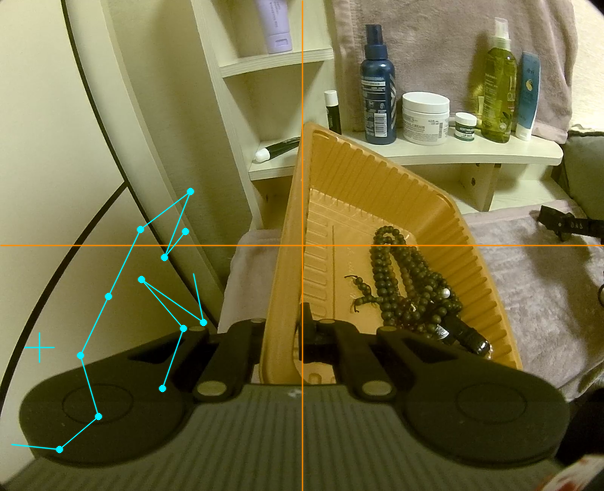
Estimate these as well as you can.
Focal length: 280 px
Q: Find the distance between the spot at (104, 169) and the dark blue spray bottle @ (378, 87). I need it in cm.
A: 37.9 cm
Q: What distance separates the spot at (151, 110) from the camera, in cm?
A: 35.4 cm
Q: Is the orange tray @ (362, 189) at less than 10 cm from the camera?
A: No
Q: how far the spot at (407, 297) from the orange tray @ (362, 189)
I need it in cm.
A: 12.9 cm
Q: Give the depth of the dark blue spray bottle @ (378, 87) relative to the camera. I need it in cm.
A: 27.6 cm
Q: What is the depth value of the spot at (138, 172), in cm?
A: 38.1 cm
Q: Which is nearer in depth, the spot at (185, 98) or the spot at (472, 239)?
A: The spot at (472, 239)
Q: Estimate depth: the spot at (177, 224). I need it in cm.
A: 45.6 cm
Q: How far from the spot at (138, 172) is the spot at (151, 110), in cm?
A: 9.7 cm
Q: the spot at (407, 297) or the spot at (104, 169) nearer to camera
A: The spot at (407, 297)
